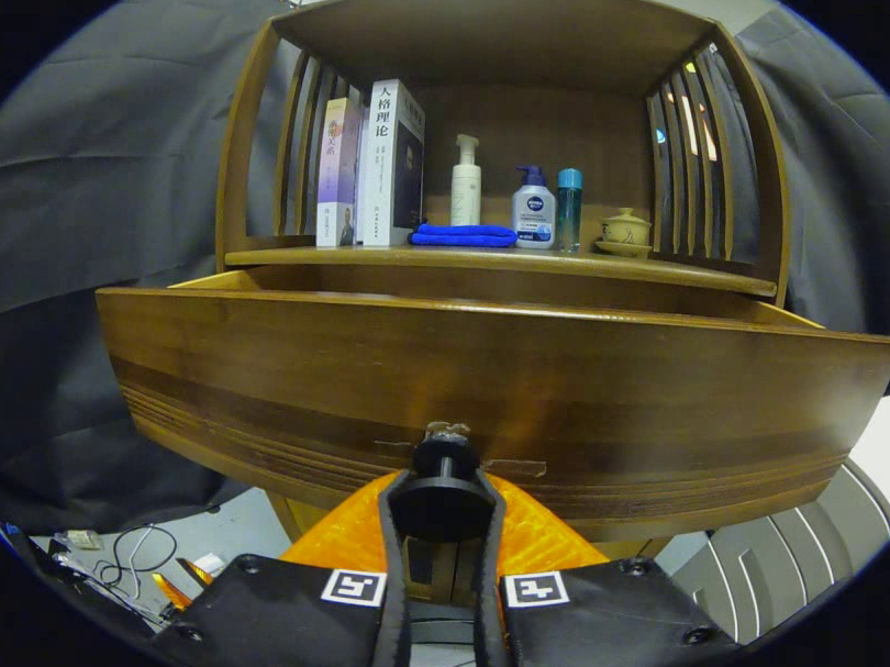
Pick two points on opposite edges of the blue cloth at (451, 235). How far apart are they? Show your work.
True size ~ 13.3 cm
Opposite edges: (411, 235), (515, 236)
Apparent size = sqrt((515 - 411)**2 + (236 - 235)**2) = 104 px
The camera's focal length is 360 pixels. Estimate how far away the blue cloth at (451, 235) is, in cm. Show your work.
Depth = focal length * true size / apparent size = 360 * 13.3 / 104 = 46.0 cm
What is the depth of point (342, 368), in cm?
14.8
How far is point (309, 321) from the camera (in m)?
0.14
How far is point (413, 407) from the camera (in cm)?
15.0
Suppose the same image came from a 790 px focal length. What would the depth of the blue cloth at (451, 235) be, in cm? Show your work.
Depth = focal length * true size / apparent size = 790 * 13.3 / 104 = 101.0 cm
